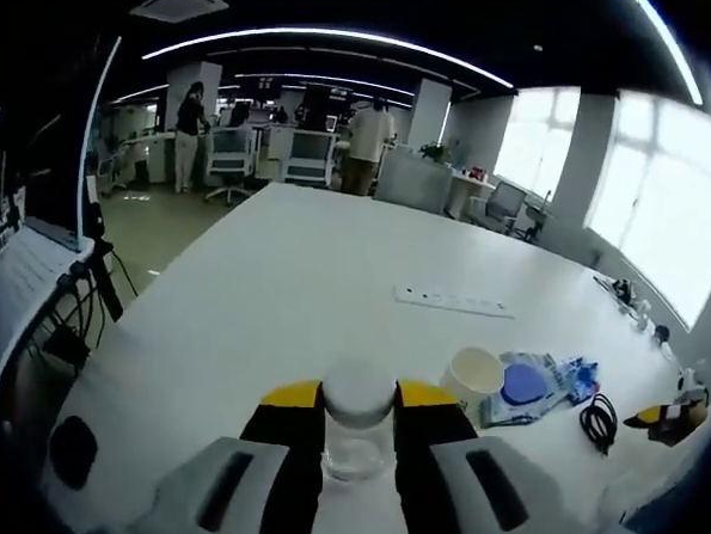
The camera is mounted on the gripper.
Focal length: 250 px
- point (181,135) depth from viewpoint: 2.3 m
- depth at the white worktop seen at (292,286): 0.4 m
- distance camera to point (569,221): 2.0 m
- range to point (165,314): 0.3 m
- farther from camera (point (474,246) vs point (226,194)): point (226,194)
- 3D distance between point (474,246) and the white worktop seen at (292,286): 0.6 m
